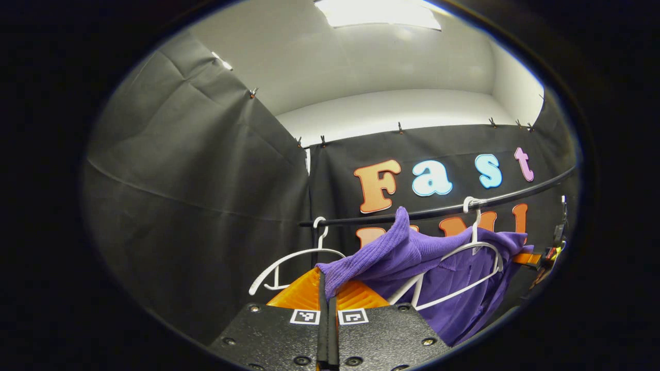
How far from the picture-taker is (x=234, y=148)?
52.3 cm

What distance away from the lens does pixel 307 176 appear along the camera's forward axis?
119.4 centimetres

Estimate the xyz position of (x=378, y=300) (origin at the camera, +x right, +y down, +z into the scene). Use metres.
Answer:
(0.030, 0.077, 0.074)

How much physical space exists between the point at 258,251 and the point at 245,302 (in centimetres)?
24.6

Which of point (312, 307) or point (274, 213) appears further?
point (274, 213)

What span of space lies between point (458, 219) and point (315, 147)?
1174 millimetres

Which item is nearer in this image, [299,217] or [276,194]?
[276,194]

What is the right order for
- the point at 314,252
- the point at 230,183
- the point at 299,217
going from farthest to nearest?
the point at 299,217
the point at 230,183
the point at 314,252

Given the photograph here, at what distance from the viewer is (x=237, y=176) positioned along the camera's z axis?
1.723ft

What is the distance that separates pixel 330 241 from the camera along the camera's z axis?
965 millimetres

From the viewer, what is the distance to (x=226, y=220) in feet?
1.44

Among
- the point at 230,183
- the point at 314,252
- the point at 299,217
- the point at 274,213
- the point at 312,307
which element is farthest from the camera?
the point at 299,217

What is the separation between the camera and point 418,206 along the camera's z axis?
2.540 feet

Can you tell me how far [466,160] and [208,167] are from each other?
1.30m

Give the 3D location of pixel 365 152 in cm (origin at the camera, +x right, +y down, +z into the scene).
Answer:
(25.5, -28.1, 109.2)

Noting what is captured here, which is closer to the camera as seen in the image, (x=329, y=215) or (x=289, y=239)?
(x=289, y=239)

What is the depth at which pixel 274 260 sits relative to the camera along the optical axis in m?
0.62

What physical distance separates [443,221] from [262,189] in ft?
2.92

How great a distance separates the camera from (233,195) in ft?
1.61

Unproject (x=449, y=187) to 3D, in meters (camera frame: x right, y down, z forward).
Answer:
(0.673, -0.005, 0.738)

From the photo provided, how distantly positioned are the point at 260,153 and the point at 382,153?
2.469ft

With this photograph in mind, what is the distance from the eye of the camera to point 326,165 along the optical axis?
3.951ft

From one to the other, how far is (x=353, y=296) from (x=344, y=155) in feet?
3.71
